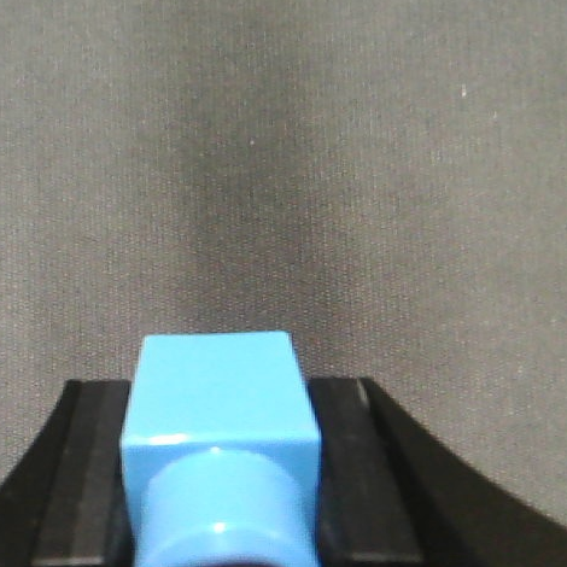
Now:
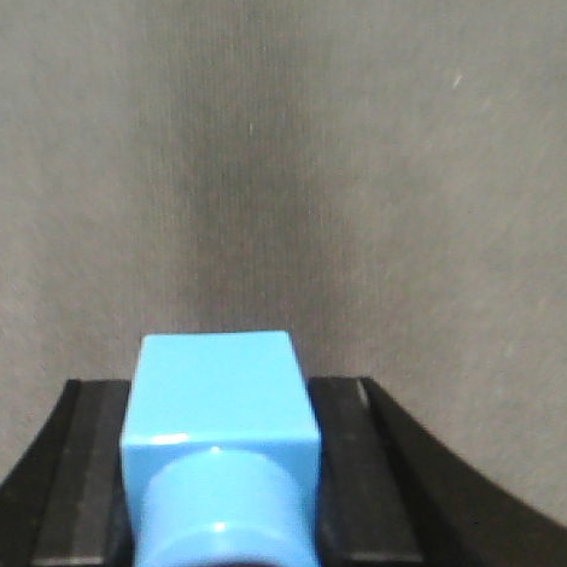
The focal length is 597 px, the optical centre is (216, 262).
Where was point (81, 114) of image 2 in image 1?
[78, 127]
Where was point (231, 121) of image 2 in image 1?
[231, 134]
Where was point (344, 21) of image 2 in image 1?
[347, 33]
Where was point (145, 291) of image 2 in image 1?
[143, 309]
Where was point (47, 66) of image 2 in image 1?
[43, 79]
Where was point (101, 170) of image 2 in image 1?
[98, 185]
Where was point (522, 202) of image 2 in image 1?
[532, 217]
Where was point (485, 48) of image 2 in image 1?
[491, 61]
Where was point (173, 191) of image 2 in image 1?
[172, 206]
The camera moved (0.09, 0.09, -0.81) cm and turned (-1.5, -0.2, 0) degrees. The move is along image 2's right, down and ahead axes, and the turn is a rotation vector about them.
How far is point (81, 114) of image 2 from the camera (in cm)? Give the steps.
Match in image 1: (78, 127)
Lens distortion: small
With the camera's turn undone = (78, 127) rotated by (1.5, 0.2, 0) degrees = (79, 111)
Parallax in y = 111 - 114 = -3 px, too small to triangulate
Depth ~ 26.0 cm
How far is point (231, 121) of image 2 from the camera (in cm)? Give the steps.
Match in image 1: (231, 134)
Lens distortion: small
With the camera's turn undone = (231, 134) rotated by (1.5, 0.2, 0) degrees = (233, 118)
Parallax in y = 118 - 121 = -3 px, too small to triangulate
Depth ~ 25.6 cm
